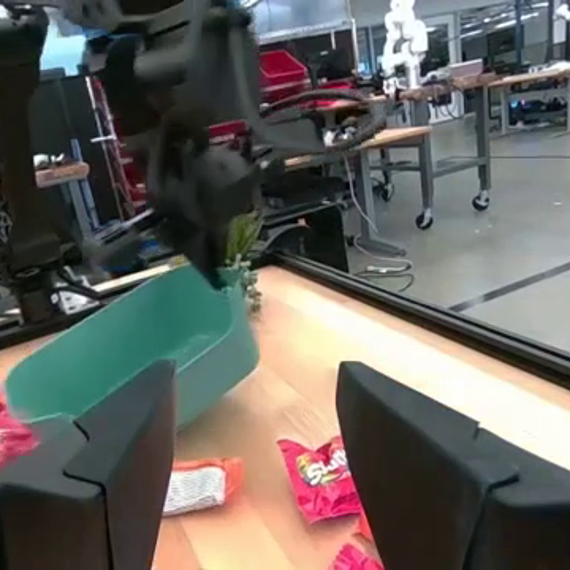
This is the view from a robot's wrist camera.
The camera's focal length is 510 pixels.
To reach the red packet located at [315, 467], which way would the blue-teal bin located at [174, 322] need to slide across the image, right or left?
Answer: right
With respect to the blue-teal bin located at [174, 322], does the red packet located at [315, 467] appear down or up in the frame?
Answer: down
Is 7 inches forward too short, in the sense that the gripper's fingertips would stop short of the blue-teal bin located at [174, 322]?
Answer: yes
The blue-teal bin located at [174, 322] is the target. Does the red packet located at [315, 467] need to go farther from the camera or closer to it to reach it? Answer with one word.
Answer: farther
